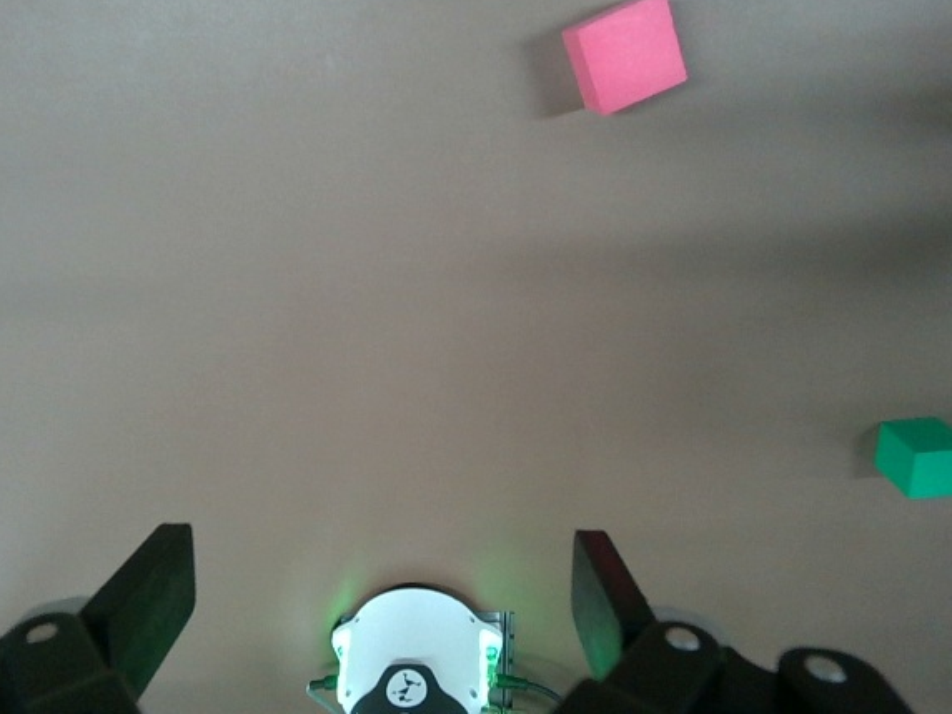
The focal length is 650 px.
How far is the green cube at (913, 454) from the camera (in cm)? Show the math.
Actual span ≈ 6.9 cm
Endpoints: (913, 420), (913, 496)
Span in the image = 496 - 420 = 76 px
Distance = focal length · actual span / span in the image = 650 · 6.9 / 76 = 59.0 cm
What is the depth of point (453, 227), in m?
0.536
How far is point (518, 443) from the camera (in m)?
0.616
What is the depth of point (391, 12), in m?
0.473
